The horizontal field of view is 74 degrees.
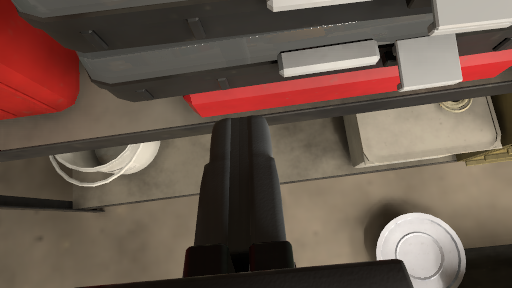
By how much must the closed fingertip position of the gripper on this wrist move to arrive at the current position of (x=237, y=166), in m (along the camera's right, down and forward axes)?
(-0.001, 0.011, -0.025)

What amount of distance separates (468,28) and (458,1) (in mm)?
14

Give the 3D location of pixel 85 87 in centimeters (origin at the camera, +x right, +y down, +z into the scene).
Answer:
(-18.2, -6.0, 36.3)

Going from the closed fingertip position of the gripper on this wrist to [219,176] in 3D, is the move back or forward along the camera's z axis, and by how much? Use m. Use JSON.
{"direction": "back", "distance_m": 0.028}

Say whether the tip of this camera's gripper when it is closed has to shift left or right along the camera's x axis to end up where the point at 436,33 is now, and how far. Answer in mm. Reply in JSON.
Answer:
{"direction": "right", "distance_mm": 96}

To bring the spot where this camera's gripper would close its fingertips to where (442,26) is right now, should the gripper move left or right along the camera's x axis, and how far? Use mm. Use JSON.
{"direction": "right", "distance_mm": 95}

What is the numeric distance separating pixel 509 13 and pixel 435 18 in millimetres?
34

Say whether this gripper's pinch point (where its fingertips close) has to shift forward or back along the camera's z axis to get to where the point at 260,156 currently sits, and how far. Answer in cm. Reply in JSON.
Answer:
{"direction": "back", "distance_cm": 2.3}

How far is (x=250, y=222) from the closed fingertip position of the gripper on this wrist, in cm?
4.8

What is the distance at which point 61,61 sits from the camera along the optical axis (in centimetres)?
33.5

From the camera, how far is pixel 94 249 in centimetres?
114.4

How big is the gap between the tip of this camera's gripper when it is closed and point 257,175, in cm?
3.3

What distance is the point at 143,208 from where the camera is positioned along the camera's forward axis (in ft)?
3.813

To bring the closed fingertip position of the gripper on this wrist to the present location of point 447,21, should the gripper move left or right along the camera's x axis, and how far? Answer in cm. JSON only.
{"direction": "right", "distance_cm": 9.7}

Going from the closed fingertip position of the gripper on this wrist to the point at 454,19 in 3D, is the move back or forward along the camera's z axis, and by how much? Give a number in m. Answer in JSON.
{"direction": "forward", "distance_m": 0.033}

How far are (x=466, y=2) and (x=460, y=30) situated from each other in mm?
13

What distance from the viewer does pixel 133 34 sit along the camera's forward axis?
0.703ft

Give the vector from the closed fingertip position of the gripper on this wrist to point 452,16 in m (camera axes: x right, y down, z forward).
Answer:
(0.099, -0.057, 0.033)

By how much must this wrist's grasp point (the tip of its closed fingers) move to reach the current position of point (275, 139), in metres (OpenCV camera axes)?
(0.064, -0.010, 0.903)

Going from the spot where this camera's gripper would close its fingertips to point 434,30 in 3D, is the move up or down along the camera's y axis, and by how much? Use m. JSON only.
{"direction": "up", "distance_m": 0.052}
